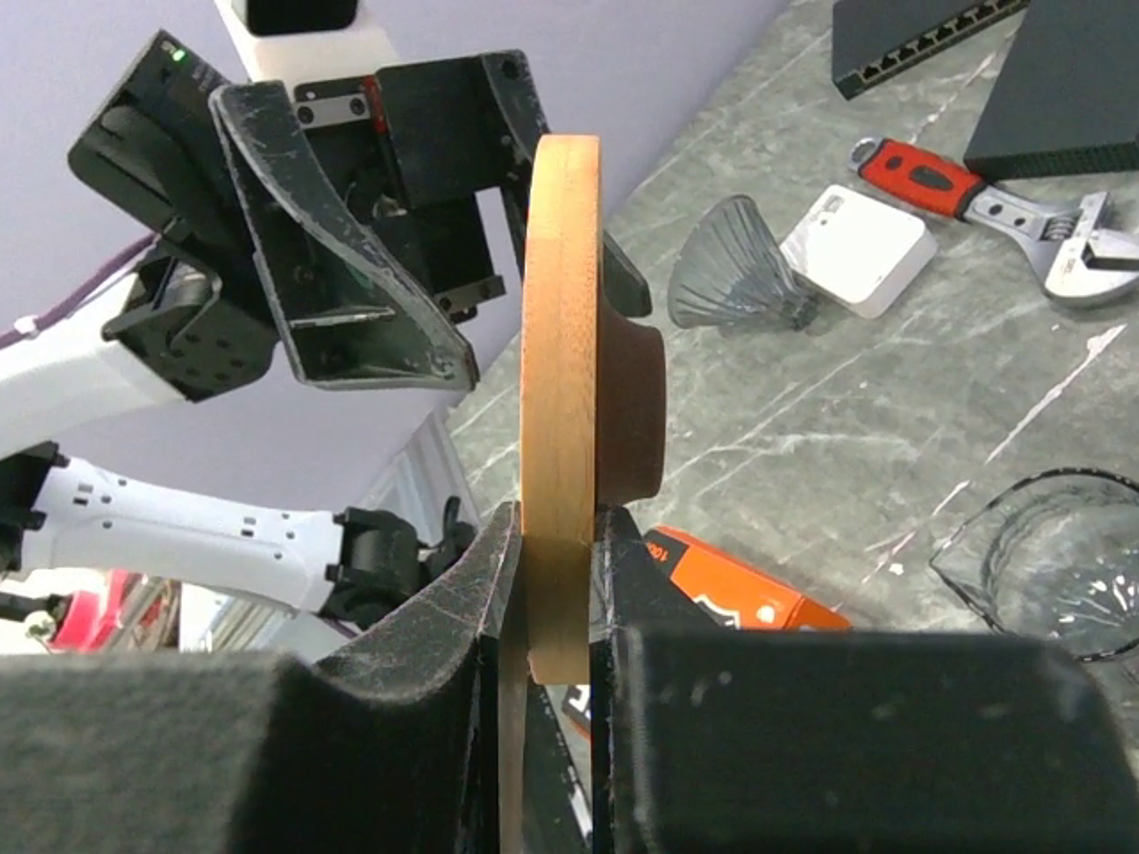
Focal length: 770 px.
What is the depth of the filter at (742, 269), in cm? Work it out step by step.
True span ≈ 9.1 cm
Edges: (742, 322), (744, 195)
Span in the image = √((744 - 742)² + (322 - 195)²) = 127 px
Distance = focal length × true span / span in the image = 770 × 9.1 / 127 = 55.2 cm
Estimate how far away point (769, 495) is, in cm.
52.1
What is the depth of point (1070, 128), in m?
0.451
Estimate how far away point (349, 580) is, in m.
0.567
